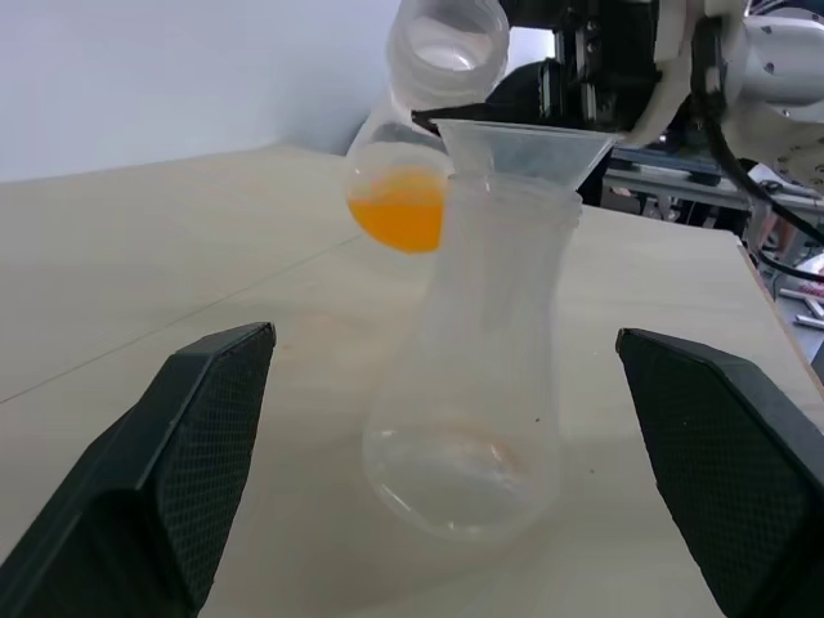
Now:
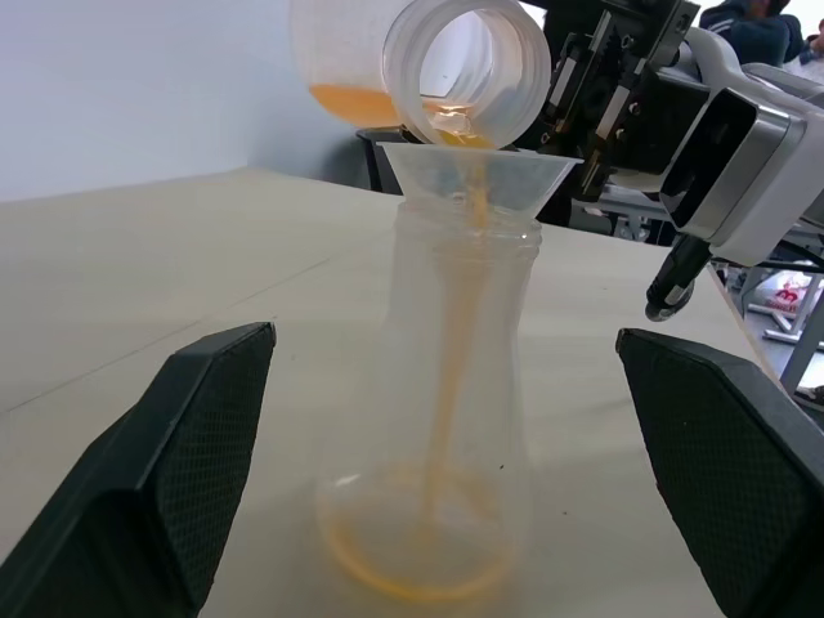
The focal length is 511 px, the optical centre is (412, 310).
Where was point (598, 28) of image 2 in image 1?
out of view
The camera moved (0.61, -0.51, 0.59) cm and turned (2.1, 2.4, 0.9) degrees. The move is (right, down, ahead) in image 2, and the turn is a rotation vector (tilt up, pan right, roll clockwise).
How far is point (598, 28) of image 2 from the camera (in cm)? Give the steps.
Same point in image 1: out of view, so can't triangulate
Depth by eye ~ 16.8 cm
